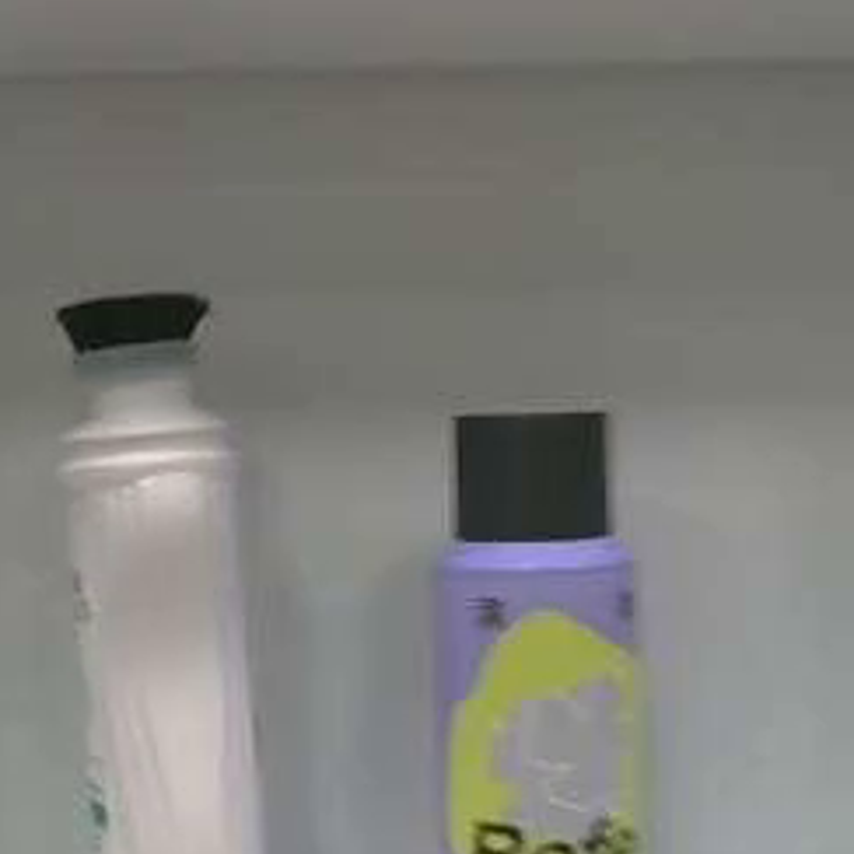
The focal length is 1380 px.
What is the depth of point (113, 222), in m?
0.34
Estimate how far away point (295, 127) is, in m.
0.34
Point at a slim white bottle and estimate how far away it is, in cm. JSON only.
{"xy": [166, 687], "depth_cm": 28.9}
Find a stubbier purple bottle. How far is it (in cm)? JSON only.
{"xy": [540, 701], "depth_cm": 28.6}
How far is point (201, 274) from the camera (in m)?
0.34
